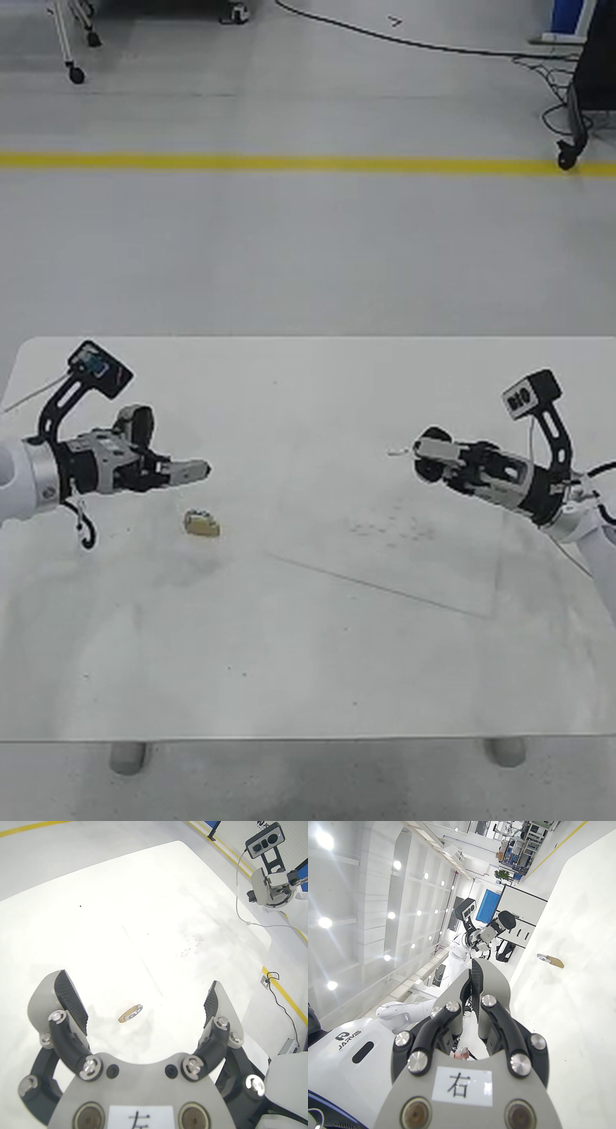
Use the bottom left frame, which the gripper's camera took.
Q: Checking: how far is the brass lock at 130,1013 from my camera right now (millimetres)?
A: 274mm
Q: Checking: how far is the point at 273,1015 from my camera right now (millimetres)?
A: 1490mm
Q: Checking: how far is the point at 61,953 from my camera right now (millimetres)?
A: 257mm
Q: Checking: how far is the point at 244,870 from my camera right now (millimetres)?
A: 2365mm
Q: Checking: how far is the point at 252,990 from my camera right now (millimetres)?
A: 461mm
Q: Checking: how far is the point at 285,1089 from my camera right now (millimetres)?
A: 351mm
